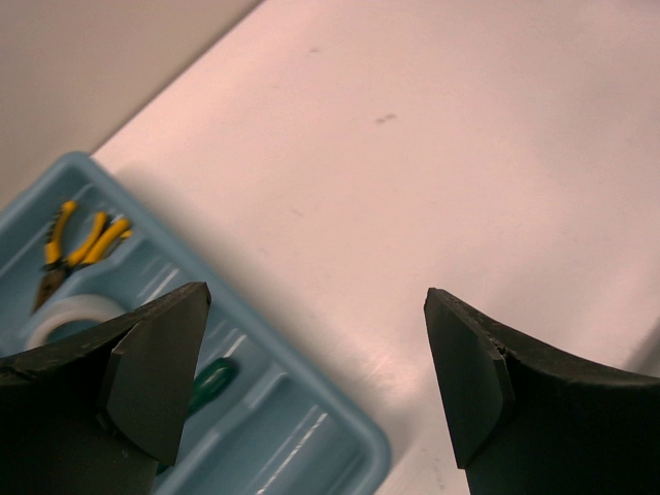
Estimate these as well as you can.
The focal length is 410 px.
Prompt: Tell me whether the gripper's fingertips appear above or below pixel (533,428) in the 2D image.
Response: above

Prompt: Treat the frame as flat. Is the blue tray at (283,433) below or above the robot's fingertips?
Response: below

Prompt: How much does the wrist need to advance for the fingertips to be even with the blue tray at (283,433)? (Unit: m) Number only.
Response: 0.038

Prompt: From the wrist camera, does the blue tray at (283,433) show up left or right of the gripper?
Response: left

